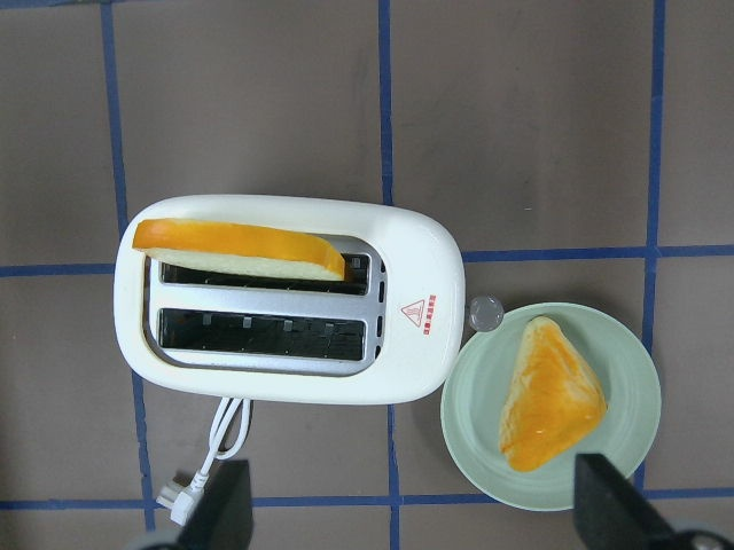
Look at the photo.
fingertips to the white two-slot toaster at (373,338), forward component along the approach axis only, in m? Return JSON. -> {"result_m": 0.177}
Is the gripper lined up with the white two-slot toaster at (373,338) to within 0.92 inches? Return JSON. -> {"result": true}
